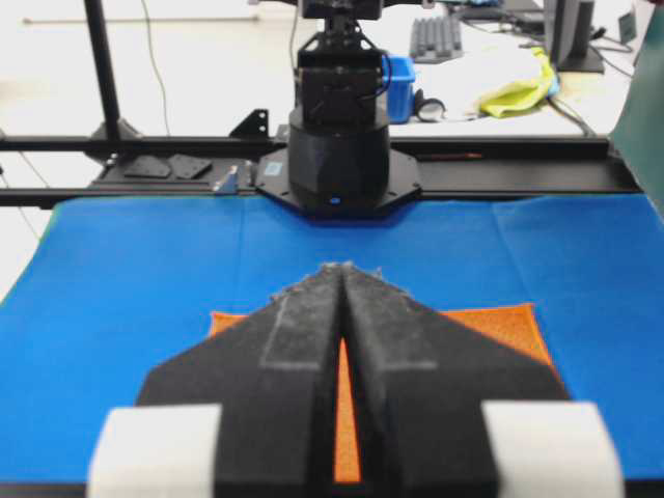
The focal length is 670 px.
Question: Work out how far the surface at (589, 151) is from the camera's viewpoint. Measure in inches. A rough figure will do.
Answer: Roughly 33 in from the viewpoint.

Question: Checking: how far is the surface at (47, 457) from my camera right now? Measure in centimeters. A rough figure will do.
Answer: That's 45 cm.

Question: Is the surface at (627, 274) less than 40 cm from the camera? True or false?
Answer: False.

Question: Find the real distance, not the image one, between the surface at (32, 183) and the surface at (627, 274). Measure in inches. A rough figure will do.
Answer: Roughly 27 in.

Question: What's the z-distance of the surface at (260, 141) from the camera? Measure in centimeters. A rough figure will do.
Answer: It's about 85 cm away.

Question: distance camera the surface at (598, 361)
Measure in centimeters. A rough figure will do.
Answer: I'd estimate 53 cm.

